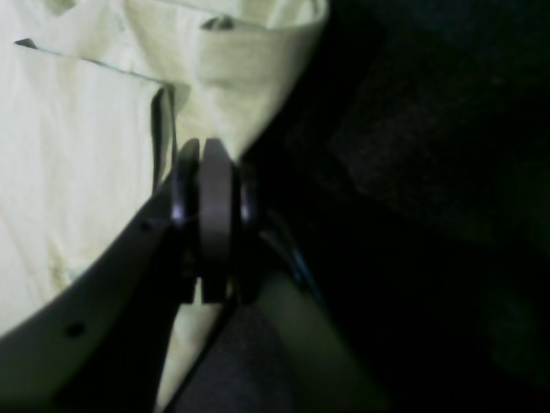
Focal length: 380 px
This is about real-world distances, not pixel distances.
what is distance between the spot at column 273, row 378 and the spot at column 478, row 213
Roughly 84 mm.
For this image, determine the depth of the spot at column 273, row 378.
Close to 129 mm.
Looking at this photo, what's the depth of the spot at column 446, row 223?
Approximately 87 mm.
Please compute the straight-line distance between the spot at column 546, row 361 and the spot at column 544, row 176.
Looks like 36 mm.
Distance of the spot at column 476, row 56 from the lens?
It's 78 mm away.
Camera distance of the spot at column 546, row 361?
Roughly 81 mm from the viewpoint.
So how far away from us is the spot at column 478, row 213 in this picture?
The spot at column 478, row 213 sits about 83 mm away.
